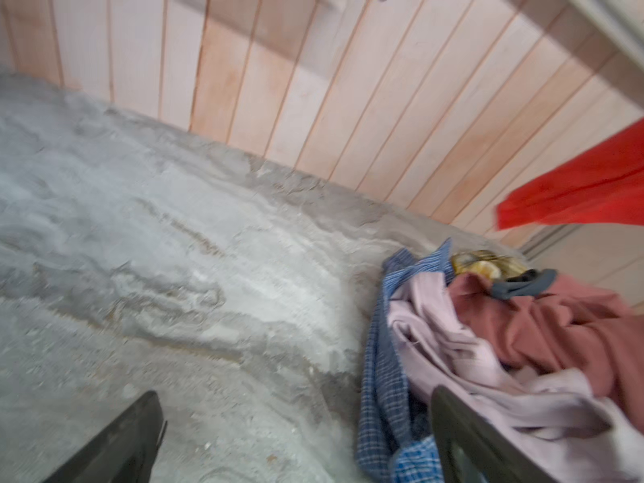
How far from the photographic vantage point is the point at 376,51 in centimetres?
42.5

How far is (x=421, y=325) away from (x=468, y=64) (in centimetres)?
40.4

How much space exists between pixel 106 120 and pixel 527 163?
0.770 m

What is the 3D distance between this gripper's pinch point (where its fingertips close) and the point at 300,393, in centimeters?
17.3

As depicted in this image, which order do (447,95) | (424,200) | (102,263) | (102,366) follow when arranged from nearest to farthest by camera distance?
1. (102,366)
2. (102,263)
3. (447,95)
4. (424,200)

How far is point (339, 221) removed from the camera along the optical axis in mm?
457

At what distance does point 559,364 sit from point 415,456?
0.235m

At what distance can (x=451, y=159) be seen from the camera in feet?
1.877

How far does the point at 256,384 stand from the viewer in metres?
0.232

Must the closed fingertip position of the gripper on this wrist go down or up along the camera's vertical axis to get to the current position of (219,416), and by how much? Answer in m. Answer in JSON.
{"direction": "down", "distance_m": 0.076}

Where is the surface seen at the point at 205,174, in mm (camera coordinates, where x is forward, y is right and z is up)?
(377, -170, 90)

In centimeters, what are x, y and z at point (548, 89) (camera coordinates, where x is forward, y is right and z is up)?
(51.8, 38.8, 24.5)

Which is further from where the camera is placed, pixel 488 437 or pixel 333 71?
pixel 333 71

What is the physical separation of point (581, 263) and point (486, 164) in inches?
14.02

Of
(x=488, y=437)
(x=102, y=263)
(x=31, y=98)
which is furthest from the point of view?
(x=31, y=98)

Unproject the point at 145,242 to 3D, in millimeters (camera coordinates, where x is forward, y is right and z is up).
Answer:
(267, -185, -2)

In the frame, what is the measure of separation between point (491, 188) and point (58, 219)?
0.749 m

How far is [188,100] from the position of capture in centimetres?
41.3

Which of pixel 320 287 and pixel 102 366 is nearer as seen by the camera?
pixel 102 366

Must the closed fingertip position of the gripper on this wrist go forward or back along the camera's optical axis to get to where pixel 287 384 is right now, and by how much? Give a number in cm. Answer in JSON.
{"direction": "forward", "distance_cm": 15.4}

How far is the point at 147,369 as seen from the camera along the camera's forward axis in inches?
7.84

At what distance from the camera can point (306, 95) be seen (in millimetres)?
443

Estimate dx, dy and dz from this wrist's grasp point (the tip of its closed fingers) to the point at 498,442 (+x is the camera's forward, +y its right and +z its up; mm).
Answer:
(-21, 54, 6)

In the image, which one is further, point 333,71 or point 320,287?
point 333,71

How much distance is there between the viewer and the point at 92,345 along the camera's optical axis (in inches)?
7.53

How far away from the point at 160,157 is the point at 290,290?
0.817 feet

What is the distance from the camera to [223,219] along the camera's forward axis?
1.112 ft
